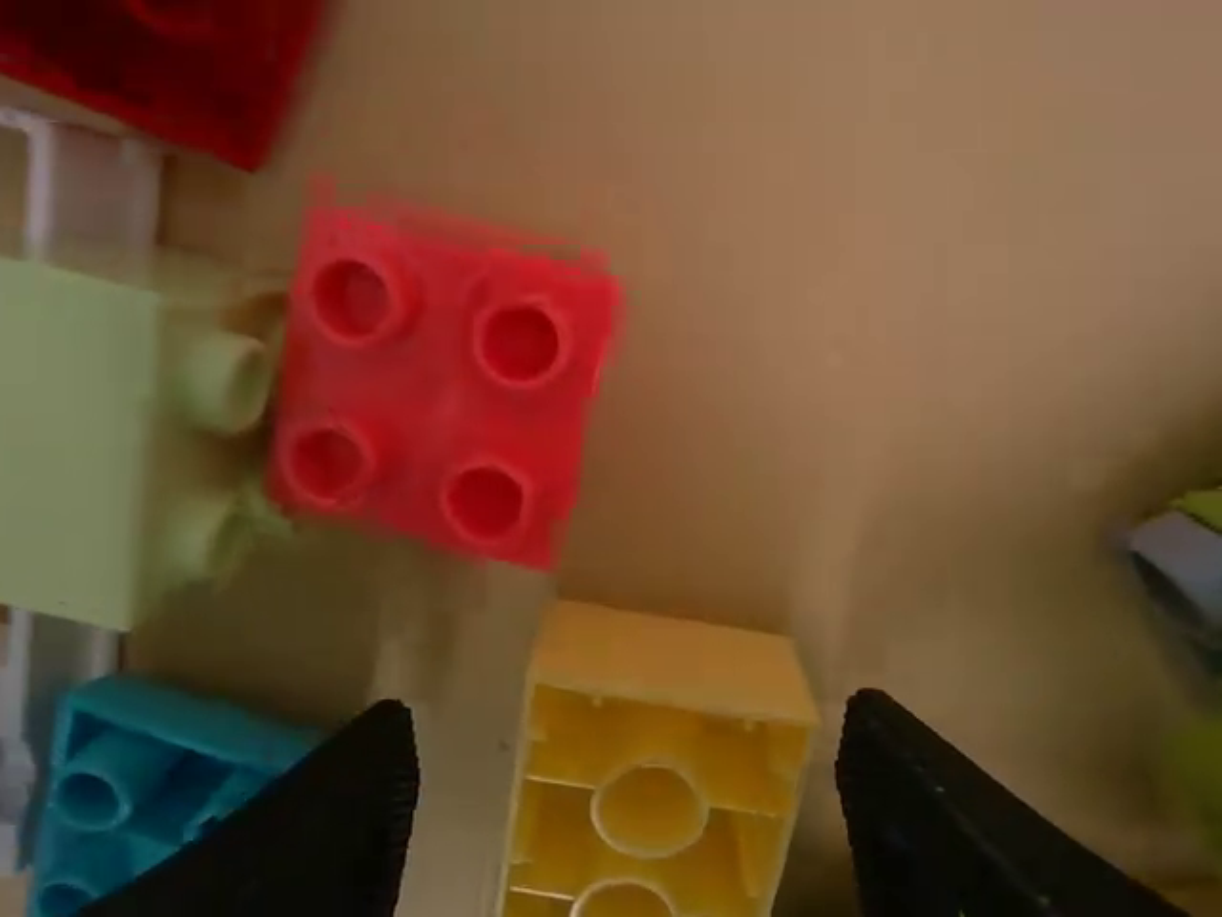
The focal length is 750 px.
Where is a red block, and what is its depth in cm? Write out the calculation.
Position in the image: (443, 348)
Edges: (284, 350), (584, 418)
Size in the image = sqrt((584 - 284)^2 + (418 - 350)^2) = 308 px
Physical size: about 3.1 cm
Distance from the camera = focal length * physical size / size in the image = 750 * 3.1 / 308 = 7.5 cm
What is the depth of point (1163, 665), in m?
0.10
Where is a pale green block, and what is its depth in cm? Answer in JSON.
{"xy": [134, 363], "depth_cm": 6.4}
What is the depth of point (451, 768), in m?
0.11
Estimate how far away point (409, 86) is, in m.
0.09
